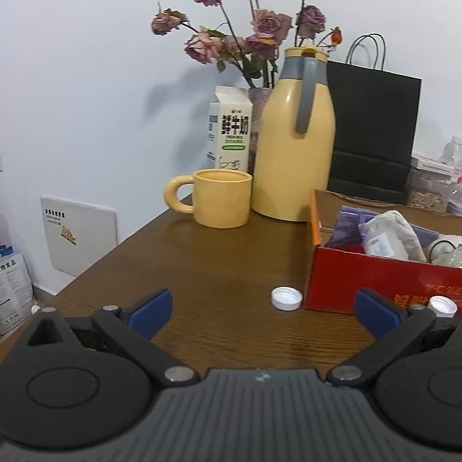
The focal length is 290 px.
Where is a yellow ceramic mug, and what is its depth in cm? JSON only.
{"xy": [222, 193], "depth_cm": 41.9}
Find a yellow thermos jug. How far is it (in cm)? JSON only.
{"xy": [298, 122], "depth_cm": 42.3}
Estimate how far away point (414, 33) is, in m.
0.55
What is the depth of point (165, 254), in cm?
34.3
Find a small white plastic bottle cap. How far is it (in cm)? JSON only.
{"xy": [285, 298], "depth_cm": 27.0}
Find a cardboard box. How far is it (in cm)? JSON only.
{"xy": [339, 274], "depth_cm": 25.0}
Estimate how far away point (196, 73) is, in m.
0.68
